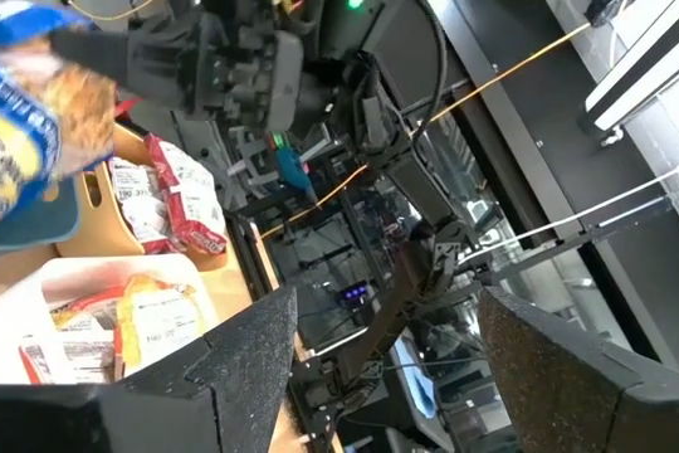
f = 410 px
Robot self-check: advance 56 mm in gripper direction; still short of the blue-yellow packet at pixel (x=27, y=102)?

yes

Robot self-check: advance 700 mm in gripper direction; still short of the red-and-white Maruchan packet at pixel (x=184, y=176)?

no

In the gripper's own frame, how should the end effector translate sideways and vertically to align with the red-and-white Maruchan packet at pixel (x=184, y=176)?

Move the gripper 18.6 cm to the left and 3.8 cm down.

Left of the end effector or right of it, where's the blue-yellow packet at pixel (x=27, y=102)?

It's left for the blue-yellow packet at pixel (x=27, y=102).

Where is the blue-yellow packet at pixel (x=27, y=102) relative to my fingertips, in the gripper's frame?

The hand-frame displacement from the fingertips to the blue-yellow packet at pixel (x=27, y=102) is 18.2 cm to the left, 4.6 cm up and 12.8 cm forward.

